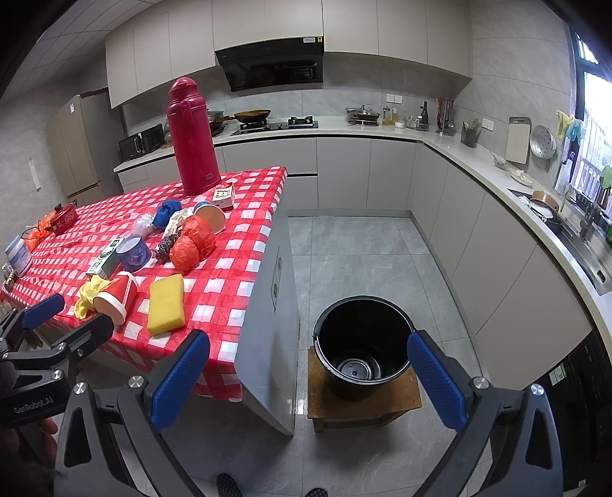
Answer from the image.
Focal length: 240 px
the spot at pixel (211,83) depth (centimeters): 167
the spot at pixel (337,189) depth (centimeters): 194
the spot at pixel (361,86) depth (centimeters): 171
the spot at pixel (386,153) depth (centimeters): 168
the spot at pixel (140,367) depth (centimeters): 30
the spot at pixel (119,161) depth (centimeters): 181
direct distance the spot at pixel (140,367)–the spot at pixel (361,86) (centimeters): 246
